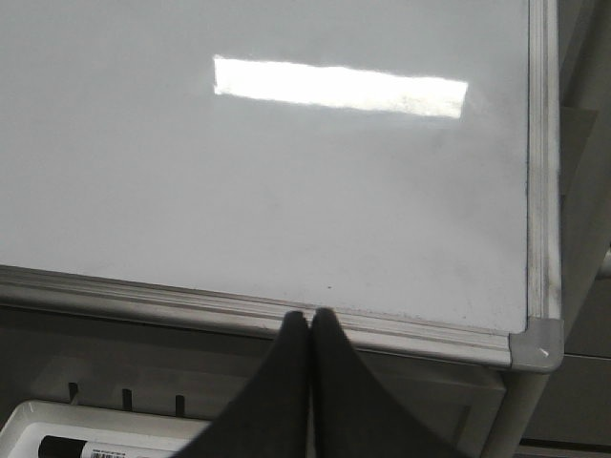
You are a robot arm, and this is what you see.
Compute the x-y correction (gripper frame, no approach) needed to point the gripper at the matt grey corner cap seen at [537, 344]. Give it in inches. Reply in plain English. To center the matt grey corner cap seen at [537, 344] on the tool axis, the gripper moves 5 inches right and 4 inches down.
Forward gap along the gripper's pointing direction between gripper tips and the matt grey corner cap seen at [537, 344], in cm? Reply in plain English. The forward offset of the matt grey corner cap seen at [537, 344] from the gripper's fingertips along the tool axis is 13 centimetres.
